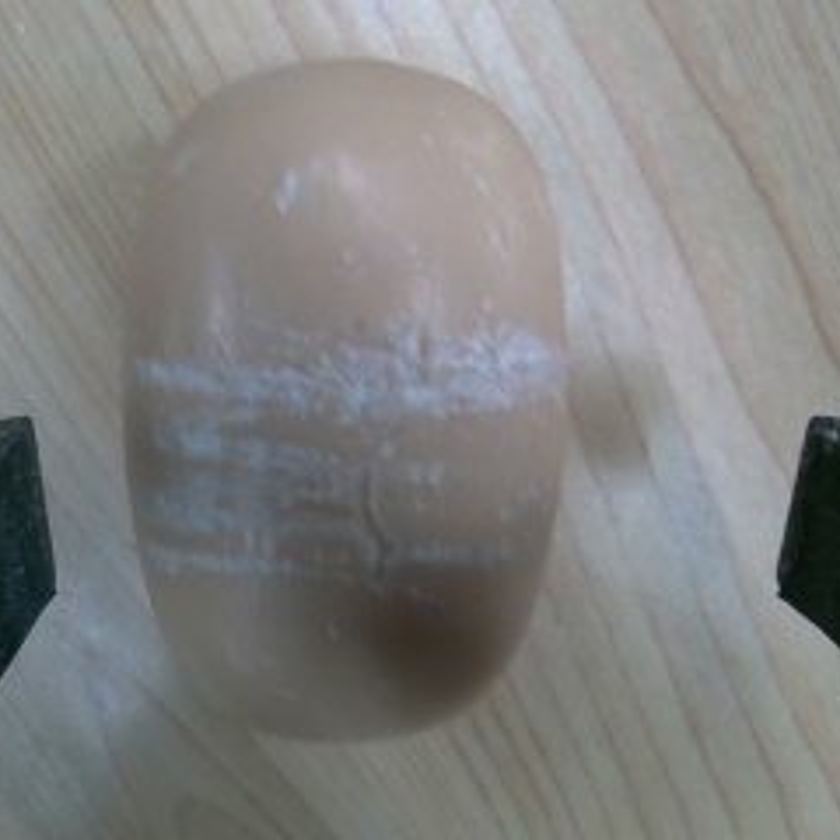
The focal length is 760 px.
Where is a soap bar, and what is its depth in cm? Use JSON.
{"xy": [344, 369], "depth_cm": 7.8}
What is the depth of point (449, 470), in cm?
8.2
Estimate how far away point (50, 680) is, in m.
0.12
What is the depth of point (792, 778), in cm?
13.2
